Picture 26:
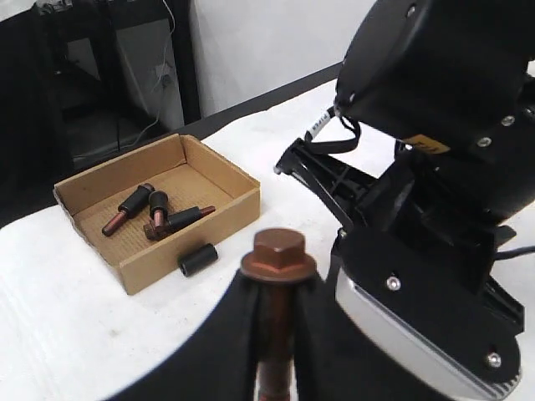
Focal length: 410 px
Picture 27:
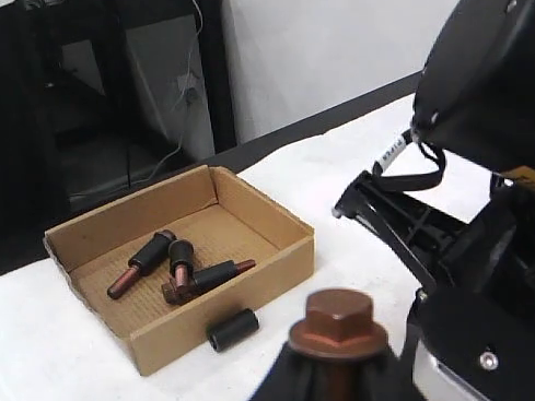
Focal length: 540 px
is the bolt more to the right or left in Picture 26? right
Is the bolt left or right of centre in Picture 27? right
